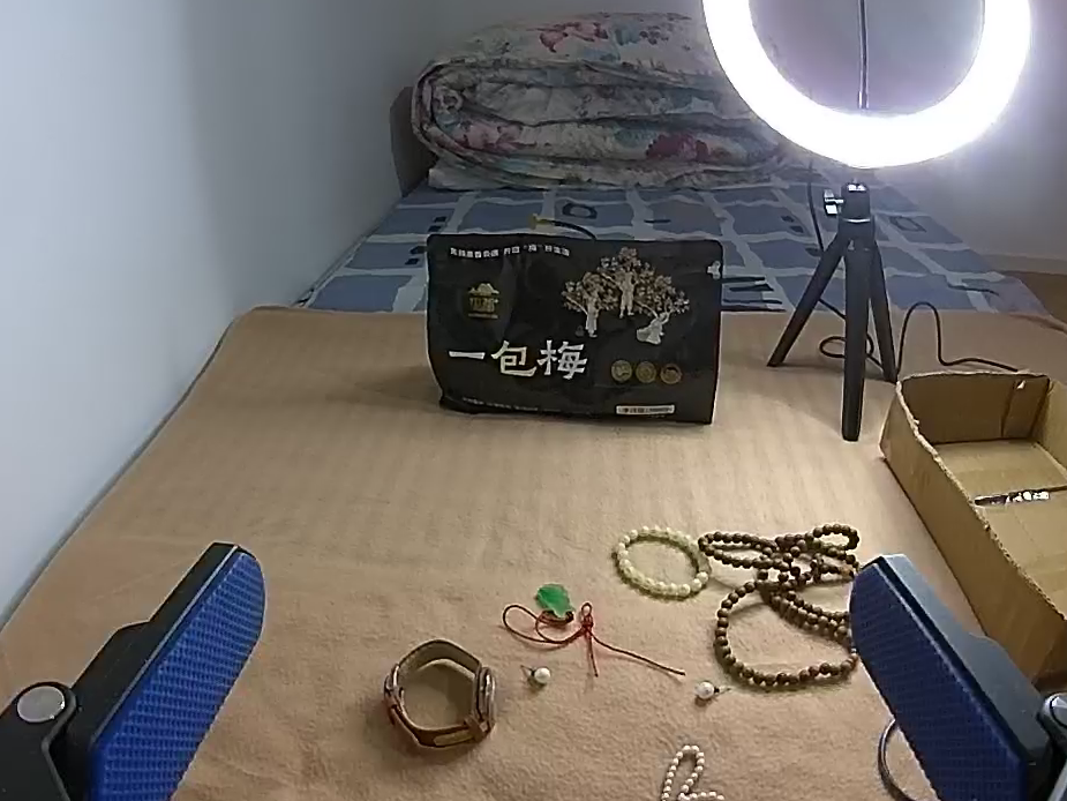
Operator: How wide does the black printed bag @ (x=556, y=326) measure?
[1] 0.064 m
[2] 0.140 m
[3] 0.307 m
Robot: 2
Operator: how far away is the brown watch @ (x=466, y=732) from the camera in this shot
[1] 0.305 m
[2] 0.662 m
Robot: 1
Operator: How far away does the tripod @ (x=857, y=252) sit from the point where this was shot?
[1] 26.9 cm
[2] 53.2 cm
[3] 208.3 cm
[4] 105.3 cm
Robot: 2
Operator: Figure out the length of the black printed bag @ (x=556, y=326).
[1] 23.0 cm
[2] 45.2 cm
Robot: 1
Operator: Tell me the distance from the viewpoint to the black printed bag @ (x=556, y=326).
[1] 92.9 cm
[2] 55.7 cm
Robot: 2
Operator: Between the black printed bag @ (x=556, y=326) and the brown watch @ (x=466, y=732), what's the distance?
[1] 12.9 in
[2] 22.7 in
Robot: 1
